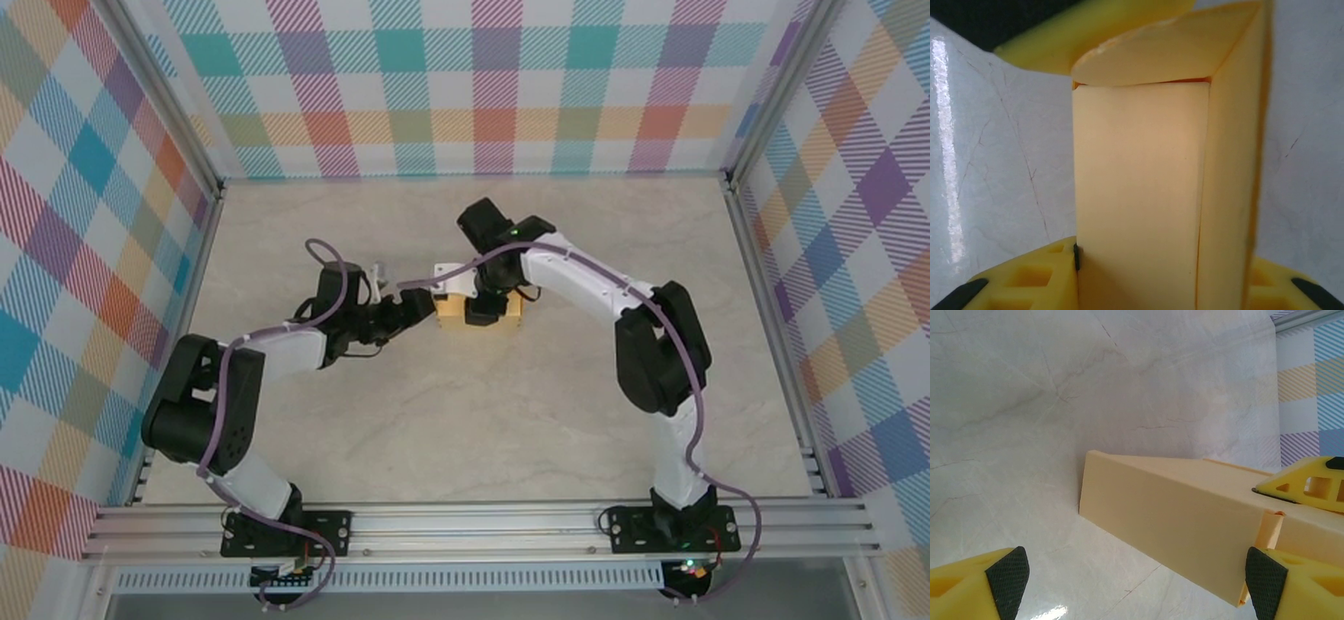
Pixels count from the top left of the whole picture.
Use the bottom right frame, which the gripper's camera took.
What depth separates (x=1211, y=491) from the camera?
104mm

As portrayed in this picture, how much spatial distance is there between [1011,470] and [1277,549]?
123mm

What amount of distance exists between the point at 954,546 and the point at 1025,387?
0.083 m

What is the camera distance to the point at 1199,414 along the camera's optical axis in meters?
0.291

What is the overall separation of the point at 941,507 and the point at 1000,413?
5.0cm

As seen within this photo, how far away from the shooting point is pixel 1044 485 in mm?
141

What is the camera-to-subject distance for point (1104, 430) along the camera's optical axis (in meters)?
0.178

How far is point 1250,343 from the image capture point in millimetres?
464

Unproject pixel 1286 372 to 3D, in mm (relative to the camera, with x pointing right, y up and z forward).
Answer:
(414, 252, 681)

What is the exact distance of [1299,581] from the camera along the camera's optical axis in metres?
0.065

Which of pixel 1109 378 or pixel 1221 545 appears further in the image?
pixel 1109 378

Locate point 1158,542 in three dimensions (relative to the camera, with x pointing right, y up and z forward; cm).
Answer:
(1.2, -3.6, 12.0)

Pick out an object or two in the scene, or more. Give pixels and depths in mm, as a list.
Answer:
- paper box (1169, 516): 116 mm

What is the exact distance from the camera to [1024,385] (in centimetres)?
13.4

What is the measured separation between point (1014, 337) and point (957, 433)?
58mm

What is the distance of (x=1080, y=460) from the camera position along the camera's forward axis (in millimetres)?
161

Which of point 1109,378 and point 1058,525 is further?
point 1109,378
